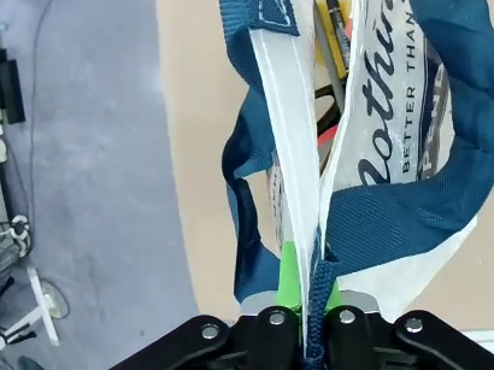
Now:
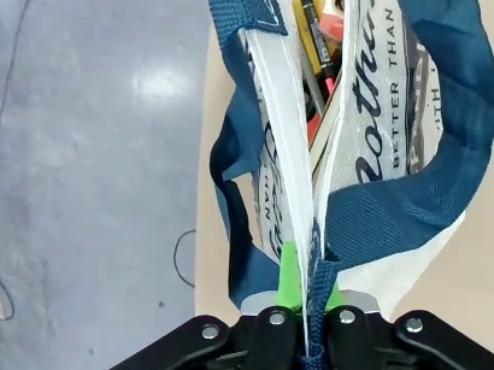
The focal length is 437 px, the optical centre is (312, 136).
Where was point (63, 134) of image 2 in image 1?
[90, 140]
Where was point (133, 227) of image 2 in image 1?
[163, 212]
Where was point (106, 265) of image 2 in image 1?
[145, 251]
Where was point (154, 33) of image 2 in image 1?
[155, 37]
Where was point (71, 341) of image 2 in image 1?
[124, 326]
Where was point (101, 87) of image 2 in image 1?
[117, 93]
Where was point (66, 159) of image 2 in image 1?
[97, 162]
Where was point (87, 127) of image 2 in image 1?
[110, 130]
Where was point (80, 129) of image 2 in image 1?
[104, 133]
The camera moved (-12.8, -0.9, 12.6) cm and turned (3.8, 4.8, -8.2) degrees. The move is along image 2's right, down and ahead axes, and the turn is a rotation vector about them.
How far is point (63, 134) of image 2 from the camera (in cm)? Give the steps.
In image 1: (90, 140)
Lens distortion: too large to triangulate
Estimated depth ≈ 138.5 cm
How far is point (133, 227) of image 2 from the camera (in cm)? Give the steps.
In image 1: (163, 212)
Lens distortion: too large to triangulate
Estimated depth ≈ 139.1 cm
